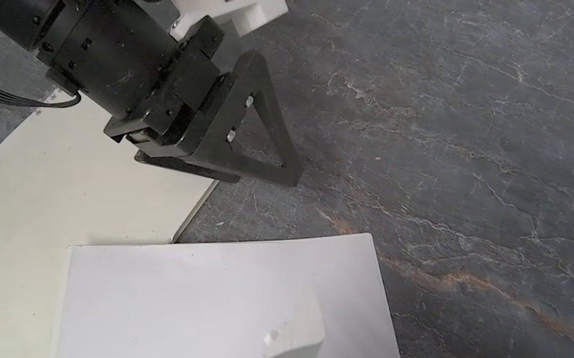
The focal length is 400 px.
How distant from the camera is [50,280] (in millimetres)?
278

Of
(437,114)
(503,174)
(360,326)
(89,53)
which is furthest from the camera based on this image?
(437,114)

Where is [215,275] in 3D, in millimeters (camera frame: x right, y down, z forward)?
(-52, 65, 281)

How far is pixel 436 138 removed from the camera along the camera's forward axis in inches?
13.46

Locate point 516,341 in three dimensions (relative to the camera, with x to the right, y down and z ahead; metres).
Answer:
(0.142, 0.095, 0.261)

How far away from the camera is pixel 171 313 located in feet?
0.873

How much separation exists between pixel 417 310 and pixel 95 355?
0.706ft

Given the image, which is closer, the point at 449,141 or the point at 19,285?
the point at 19,285

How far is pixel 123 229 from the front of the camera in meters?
0.298

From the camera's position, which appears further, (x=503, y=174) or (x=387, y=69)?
(x=387, y=69)

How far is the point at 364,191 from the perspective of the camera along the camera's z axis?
0.317m

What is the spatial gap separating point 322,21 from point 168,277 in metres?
0.286

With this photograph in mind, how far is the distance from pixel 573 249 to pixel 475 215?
2.50 inches

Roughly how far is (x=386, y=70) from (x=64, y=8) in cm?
27.9

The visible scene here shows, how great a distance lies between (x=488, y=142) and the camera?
0.339m

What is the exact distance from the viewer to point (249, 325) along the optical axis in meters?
0.264

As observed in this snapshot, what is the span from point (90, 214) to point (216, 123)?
0.534 feet

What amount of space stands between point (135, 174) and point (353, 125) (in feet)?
0.620

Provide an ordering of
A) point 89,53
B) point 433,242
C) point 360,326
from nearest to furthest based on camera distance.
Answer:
point 89,53, point 360,326, point 433,242

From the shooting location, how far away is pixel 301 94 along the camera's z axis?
0.371 metres

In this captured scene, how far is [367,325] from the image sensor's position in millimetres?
265

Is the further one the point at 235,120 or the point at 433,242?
the point at 433,242

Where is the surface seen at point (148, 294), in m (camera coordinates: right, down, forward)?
(-0.099, 0.076, 0.273)
